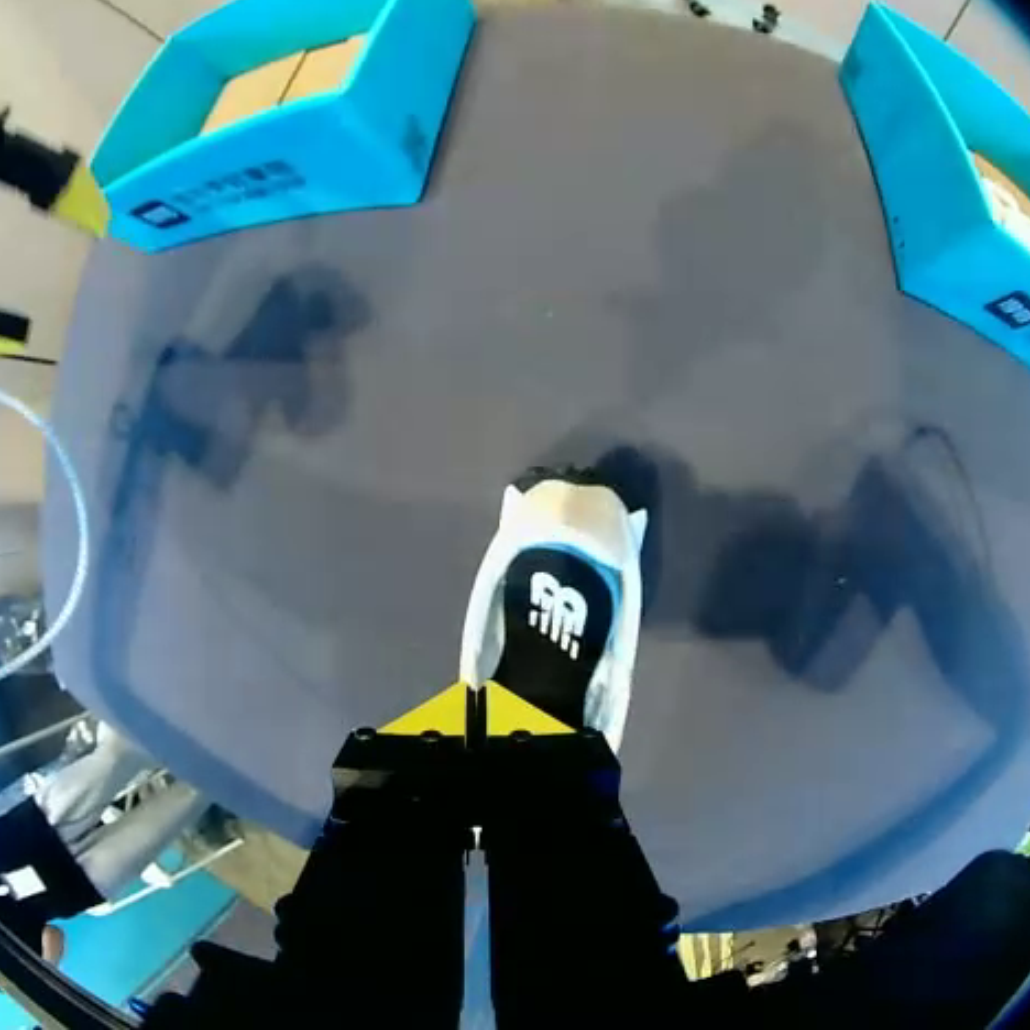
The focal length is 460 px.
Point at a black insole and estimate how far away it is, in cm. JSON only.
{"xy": [557, 601], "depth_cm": 22.1}
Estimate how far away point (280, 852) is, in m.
1.38
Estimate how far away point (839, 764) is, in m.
0.26
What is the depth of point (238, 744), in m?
0.39
